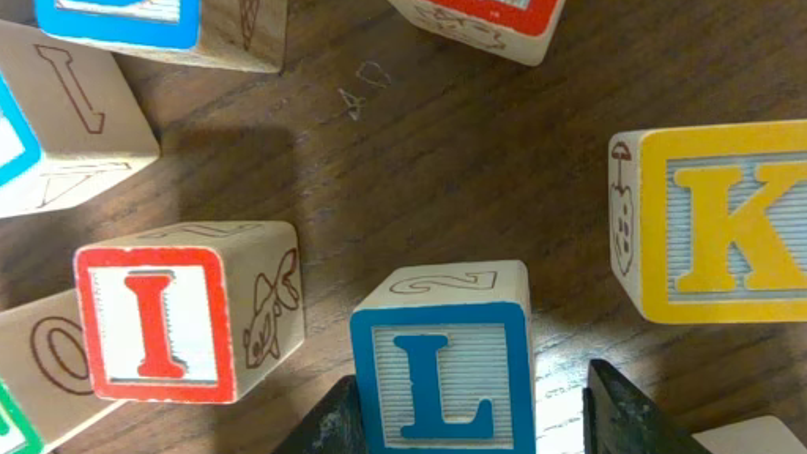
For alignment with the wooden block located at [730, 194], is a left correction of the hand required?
no
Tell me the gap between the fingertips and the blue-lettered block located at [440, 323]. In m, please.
0.022
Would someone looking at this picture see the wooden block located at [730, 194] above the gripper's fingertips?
yes
